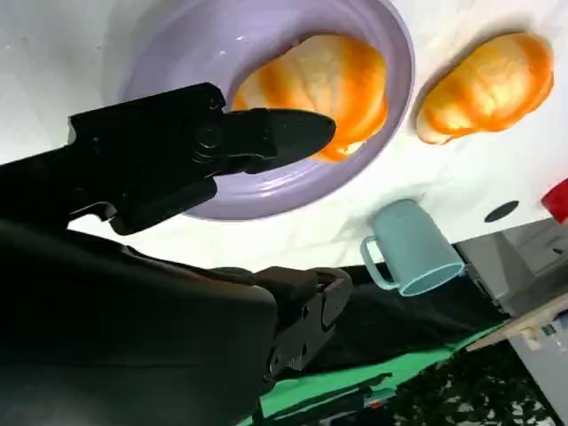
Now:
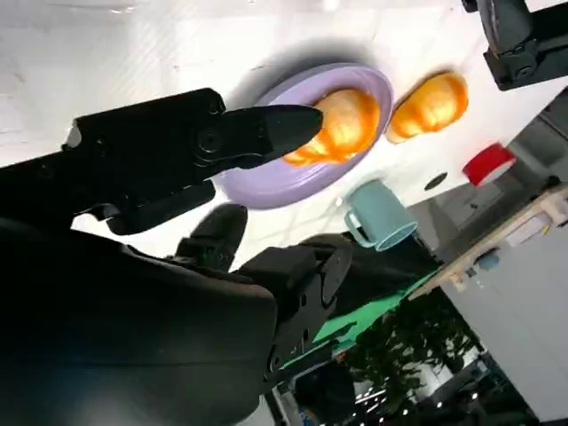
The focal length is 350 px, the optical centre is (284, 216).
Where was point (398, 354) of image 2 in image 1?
[452, 409]
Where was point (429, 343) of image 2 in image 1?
[492, 403]
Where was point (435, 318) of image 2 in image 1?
[500, 375]
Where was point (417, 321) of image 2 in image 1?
[478, 375]
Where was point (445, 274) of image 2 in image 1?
[514, 327]
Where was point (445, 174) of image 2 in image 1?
[515, 203]
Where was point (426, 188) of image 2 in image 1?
[487, 219]
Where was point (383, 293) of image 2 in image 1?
[427, 344]
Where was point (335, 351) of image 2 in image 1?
[368, 400]
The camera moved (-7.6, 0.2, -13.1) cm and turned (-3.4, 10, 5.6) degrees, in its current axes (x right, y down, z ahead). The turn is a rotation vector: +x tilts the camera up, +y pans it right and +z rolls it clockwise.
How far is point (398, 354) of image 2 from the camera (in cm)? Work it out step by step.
Same point in image 1: (452, 409)
Lens distortion: small
With the camera's turn undone = (452, 409) rotated by (3.4, -10, -5.6) degrees = (394, 358)
Shift in x = 394 - 398 = -4 px, too small to triangulate
Depth ≈ 380.1 cm
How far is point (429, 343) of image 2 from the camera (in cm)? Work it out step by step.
Same point in image 1: (492, 403)
Lens distortion: small
With the camera's turn undone = (492, 403) rotated by (3.4, -10, -5.6) degrees = (426, 347)
Shift in y = 347 - 343 = 4 px, too small to triangulate
Depth ≈ 373.6 cm
